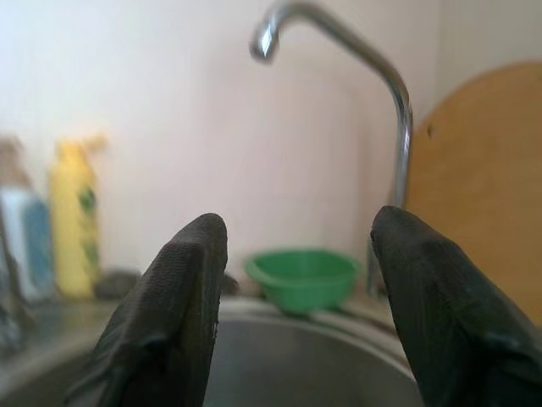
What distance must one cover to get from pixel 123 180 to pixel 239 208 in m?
0.162

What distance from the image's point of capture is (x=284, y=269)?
487 mm

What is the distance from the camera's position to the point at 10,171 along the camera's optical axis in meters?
0.405

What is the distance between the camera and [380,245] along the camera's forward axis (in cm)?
9.6

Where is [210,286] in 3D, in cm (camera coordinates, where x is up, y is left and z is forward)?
(-1.9, 1.3, 7.4)

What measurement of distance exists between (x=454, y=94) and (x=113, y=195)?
0.479 m

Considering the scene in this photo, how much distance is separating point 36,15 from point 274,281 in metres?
0.440

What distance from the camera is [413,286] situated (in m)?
0.072

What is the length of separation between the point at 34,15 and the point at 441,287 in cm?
54.7

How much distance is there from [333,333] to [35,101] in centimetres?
46.4

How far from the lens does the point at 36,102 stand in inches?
17.24

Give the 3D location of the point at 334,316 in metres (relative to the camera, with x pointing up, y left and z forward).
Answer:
(-0.136, -0.073, 0.399)

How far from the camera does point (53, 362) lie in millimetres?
317

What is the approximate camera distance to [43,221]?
42.3cm

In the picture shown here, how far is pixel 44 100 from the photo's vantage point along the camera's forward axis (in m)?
0.439

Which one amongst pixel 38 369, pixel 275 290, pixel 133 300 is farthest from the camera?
pixel 275 290

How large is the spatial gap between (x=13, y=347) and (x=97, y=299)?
10.2 centimetres

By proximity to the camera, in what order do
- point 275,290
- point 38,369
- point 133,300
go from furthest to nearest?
point 275,290 → point 38,369 → point 133,300

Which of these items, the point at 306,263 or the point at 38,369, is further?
the point at 306,263

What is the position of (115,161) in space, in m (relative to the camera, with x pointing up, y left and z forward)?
(0.051, 0.208, 0.458)

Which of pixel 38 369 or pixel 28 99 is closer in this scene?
pixel 38 369

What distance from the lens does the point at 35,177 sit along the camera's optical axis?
42.5 cm

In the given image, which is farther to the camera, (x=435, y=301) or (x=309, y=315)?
(x=309, y=315)
